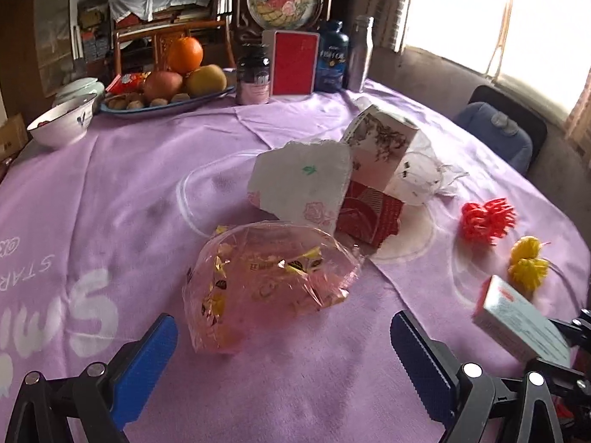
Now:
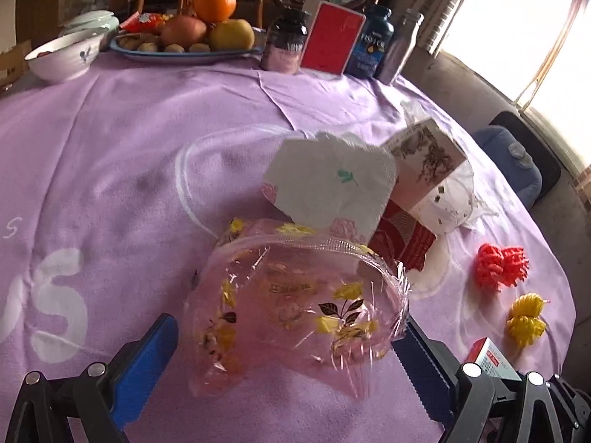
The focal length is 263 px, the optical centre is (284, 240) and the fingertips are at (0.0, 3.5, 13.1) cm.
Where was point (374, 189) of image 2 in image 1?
[333, 174]
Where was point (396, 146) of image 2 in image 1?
[350, 137]
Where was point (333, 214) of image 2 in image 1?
[304, 201]
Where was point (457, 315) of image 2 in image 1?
[449, 270]
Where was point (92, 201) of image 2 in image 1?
[113, 231]
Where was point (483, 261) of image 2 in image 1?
[466, 218]
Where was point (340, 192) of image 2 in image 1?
[307, 183]
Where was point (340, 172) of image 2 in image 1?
[305, 168]
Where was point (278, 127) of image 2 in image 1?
[258, 150]
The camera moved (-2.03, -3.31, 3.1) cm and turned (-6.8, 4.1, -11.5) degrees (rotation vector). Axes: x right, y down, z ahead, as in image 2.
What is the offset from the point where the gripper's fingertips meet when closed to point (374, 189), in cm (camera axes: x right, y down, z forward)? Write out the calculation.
In image 1: (333, 174)
Lens distortion: small
With the camera's turn undone = (333, 174) rotated by (6.8, -4.1, 11.5) degrees = (331, 151)
Shift in x = 331 - 374 = -43 px
Pixels from centre = 331 - 284 = 47 px
Depth = (focal length * move right - pixels from centre * move ahead) / shift = (263 * (-2.03) - 47 * 3.1) / (-43) = (-533.89 - 145.7) / (-43) = -679.59 / (-43) = 15.8 cm
Right of the camera ~ 5.7 cm
Down from the camera ~ -3.3 cm
From the fingertips = (right, down, depth) - fingertips = (5.7, -3.3, 15.8) - (0.0, 3.5, 13.1) = (5.7, -6.8, 2.7) cm
If I closed now, would that point be between the fingertips? no
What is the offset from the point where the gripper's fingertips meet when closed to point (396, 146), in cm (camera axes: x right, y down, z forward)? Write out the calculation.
In image 1: (350, 137)
Lens distortion: too large to triangulate
Depth by eye ~ 16.9 cm
Right of the camera ~ 8.1 cm
Down from the camera ~ -6.8 cm
From the fingertips = (right, down, depth) - fingertips = (8.1, -6.8, 16.9) - (0.0, 3.5, 13.1) = (8.1, -10.3, 3.8) cm
If I closed now, would that point be between the fingertips? no
